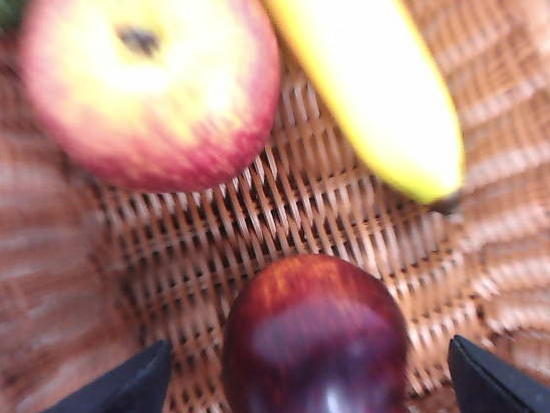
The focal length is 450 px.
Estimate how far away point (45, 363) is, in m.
0.135
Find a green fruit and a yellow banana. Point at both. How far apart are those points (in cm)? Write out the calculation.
Green fruit: pixel (4, 22), depth ~ 14.5 cm
Yellow banana: pixel (362, 52), depth ~ 14.4 cm
Offset across the image ~ 11.5 cm
Depth offset = 14.5 - 14.4 = 0.1 cm
Total distance = sqrt(offset across the image**2 + depth offset**2) = sqrt(11.5**2 + 0.1**2) = 11.5 cm
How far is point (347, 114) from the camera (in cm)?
15.0
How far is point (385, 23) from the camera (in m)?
0.145
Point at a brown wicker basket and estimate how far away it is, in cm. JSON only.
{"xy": [99, 270], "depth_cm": 16.6}
